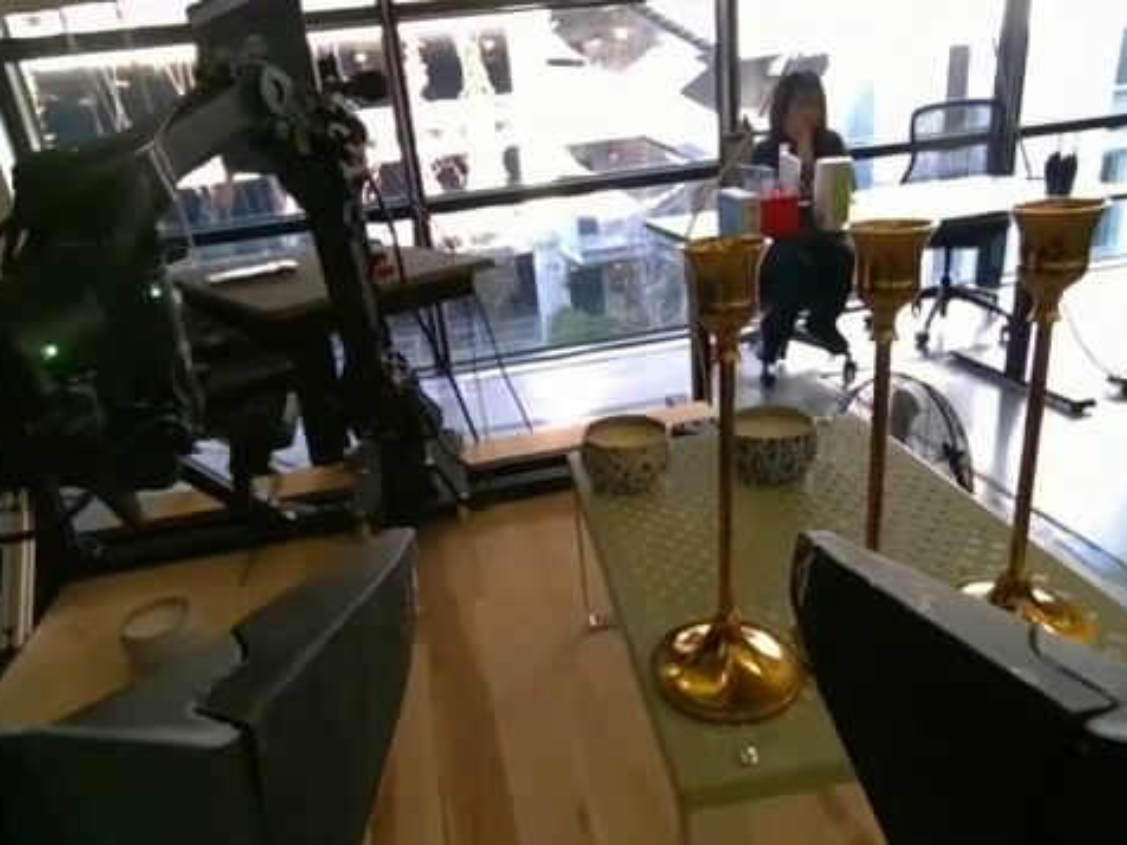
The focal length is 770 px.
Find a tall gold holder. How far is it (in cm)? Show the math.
Position in the image: (730, 678)
Endpoints: (728, 237), (728, 723)
Apparent size = 723 - 237 = 486 px
Physical size: about 19.6 cm
Depth = focal length * physical size / apparent size = 770 * 19.6 / 486 = 31.1 cm
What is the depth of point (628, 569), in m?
0.436
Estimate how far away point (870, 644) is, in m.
0.086
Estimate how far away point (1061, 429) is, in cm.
277.7
